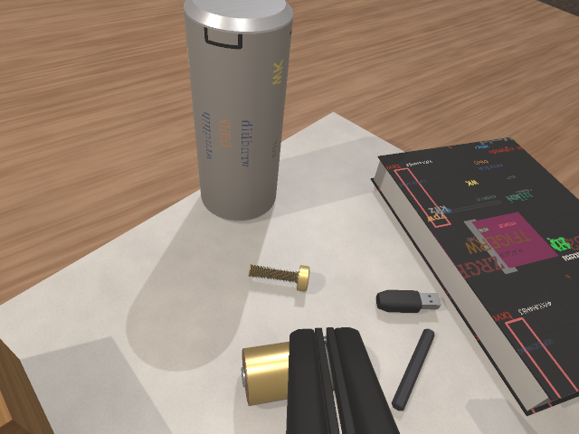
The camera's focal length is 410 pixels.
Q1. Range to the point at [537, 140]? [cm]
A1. 38.5

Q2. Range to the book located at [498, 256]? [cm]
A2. 24.7

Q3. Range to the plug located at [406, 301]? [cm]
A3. 23.4

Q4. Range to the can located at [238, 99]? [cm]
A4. 20.5

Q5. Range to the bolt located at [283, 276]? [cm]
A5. 23.9

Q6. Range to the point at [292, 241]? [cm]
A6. 27.0

